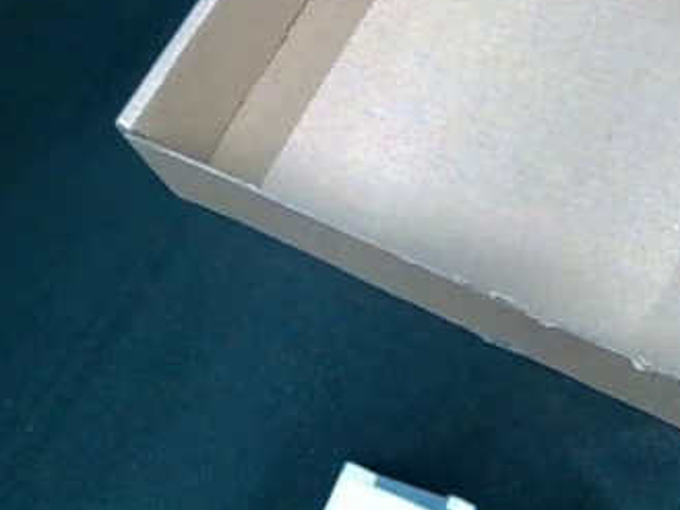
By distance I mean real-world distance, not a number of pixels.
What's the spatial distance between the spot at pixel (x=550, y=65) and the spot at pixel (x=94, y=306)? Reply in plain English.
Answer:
The vector from the spot at pixel (x=550, y=65) to the spot at pixel (x=94, y=306) has a length of 6.4 inches.
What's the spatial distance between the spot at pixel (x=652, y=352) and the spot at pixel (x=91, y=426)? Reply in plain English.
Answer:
The vector from the spot at pixel (x=652, y=352) to the spot at pixel (x=91, y=426) has a length of 6.3 inches.
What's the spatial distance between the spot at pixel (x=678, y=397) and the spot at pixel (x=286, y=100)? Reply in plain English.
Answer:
The vector from the spot at pixel (x=678, y=397) to the spot at pixel (x=286, y=100) has a length of 6.0 inches.
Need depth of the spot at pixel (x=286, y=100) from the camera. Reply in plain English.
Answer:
The picture puts the spot at pixel (x=286, y=100) at a depth of 10.6 inches.
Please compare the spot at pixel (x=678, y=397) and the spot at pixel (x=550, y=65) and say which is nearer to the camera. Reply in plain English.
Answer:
Of the spot at pixel (x=678, y=397) and the spot at pixel (x=550, y=65), the lower depth value goes to the spot at pixel (x=678, y=397).
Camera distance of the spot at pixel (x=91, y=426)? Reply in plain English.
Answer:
Seen from the camera, the spot at pixel (x=91, y=426) lies at a depth of 9.4 inches.
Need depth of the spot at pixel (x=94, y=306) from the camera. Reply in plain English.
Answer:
The camera is separated from the spot at pixel (x=94, y=306) by 10.0 inches.
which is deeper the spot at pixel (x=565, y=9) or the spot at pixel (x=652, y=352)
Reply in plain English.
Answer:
For the spot at pixel (x=565, y=9) versus the spot at pixel (x=652, y=352), the deeper object is the spot at pixel (x=565, y=9).
